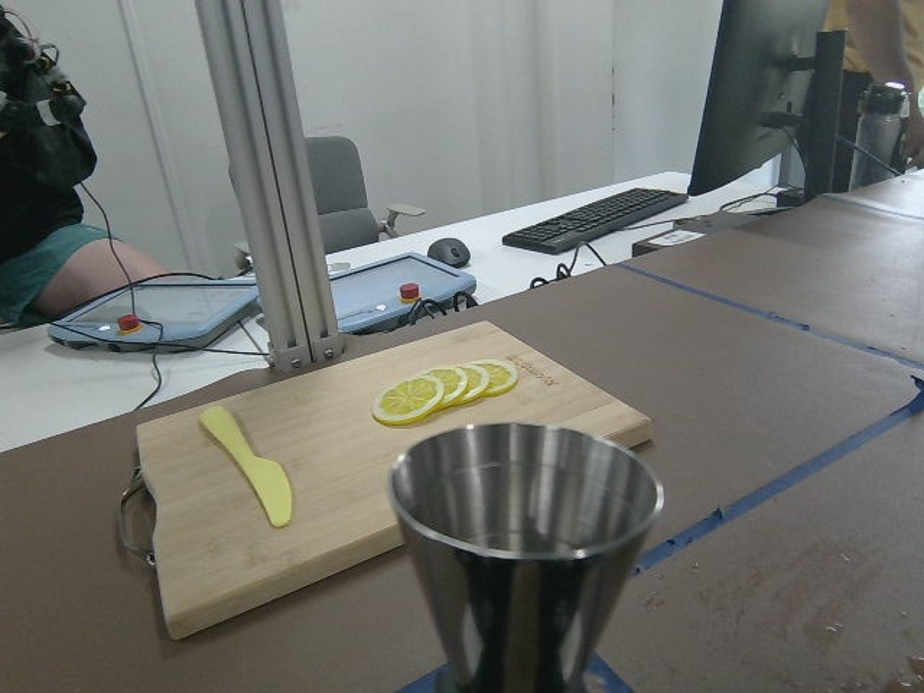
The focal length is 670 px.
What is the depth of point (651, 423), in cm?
50.6
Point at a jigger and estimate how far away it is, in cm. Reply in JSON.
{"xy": [524, 519], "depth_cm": 14.5}
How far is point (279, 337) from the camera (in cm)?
61.7
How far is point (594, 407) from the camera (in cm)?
50.2
